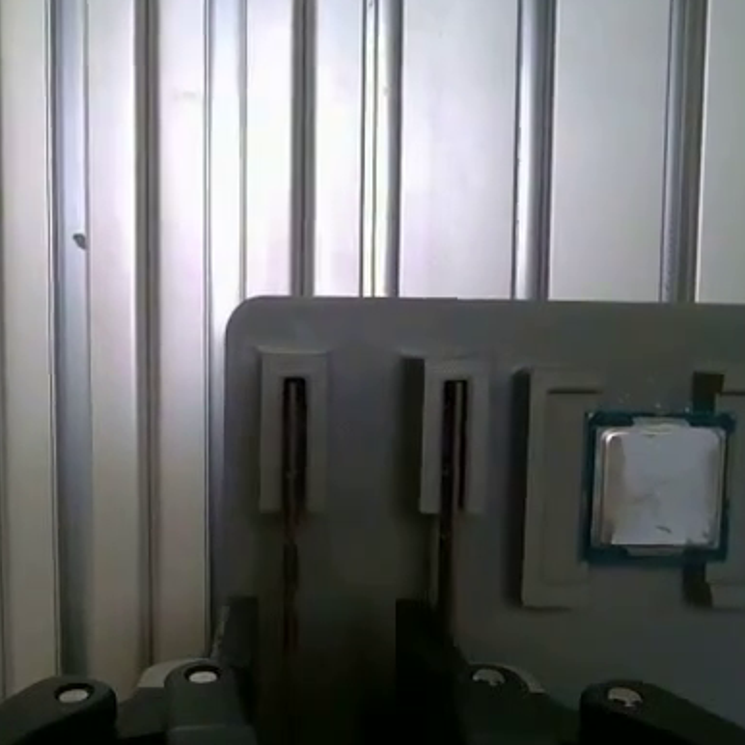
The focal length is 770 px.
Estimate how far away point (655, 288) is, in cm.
19.7
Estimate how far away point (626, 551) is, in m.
0.184
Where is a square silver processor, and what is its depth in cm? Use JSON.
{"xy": [661, 468], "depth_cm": 18.1}
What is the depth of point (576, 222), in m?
0.196
